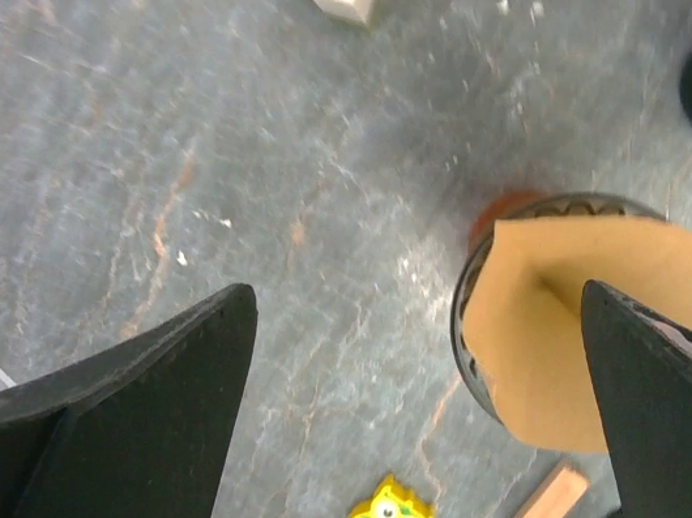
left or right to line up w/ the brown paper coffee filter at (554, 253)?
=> right
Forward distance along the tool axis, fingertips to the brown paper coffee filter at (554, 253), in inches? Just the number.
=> 2.1
